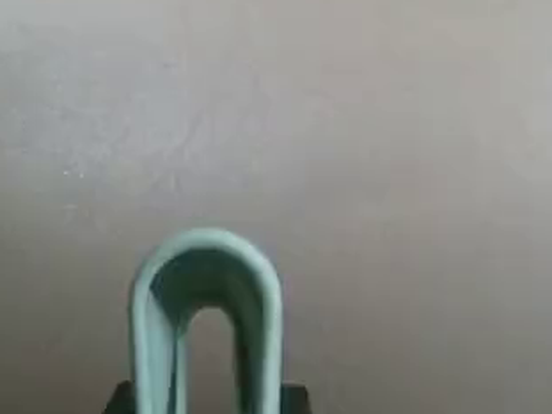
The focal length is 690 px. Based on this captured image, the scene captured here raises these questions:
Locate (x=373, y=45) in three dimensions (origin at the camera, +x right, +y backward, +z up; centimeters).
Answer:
(3.8, -26.9, 6.3)

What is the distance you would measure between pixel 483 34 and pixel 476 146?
0.047 m

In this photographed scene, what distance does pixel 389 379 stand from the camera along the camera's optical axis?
9.27 inches

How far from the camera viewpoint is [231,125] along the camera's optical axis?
0.848ft

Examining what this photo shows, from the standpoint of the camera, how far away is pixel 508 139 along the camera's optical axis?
26.1 cm

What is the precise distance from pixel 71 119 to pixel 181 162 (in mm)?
45

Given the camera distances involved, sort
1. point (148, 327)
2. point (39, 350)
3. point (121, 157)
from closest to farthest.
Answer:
point (148, 327) < point (39, 350) < point (121, 157)

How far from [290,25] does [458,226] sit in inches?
3.96

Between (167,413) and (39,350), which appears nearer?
(167,413)

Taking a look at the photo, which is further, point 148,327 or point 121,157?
point 121,157

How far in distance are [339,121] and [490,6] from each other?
0.079m

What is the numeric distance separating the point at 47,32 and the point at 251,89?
84 mm

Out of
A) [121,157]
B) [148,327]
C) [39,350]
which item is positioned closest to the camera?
[148,327]

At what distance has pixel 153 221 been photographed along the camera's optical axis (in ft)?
0.811

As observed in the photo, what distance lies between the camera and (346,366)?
23.6cm

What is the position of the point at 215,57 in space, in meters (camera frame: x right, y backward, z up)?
(-0.024, -0.266, 0.058)

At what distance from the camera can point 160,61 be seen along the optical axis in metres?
0.264

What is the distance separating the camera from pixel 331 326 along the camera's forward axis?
24.0 cm

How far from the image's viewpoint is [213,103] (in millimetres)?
260

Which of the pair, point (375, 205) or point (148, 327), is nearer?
point (148, 327)

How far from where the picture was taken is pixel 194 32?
26.8cm

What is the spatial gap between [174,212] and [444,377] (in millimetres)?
110

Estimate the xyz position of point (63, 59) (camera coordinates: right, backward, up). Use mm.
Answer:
(-83, -263, 57)
